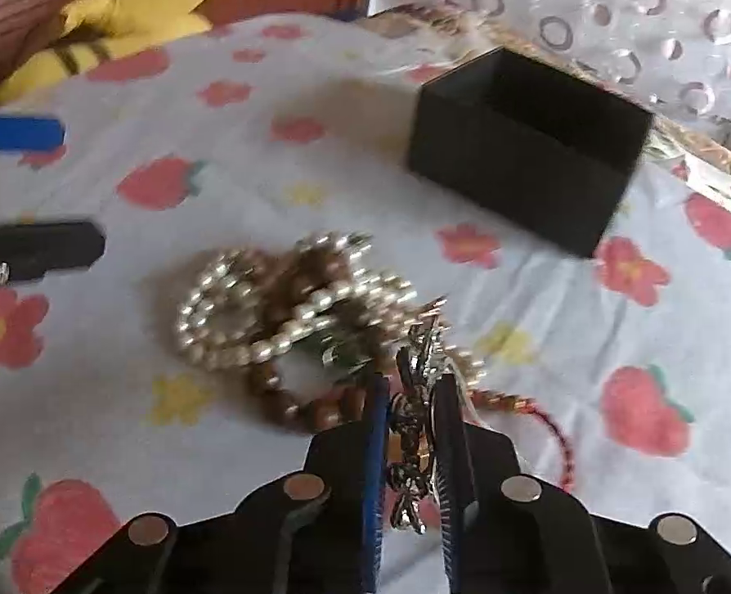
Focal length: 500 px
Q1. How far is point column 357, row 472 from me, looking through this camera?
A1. 8.7 cm

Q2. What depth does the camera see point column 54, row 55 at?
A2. 53.0 cm

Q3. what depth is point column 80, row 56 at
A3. 56.1 cm

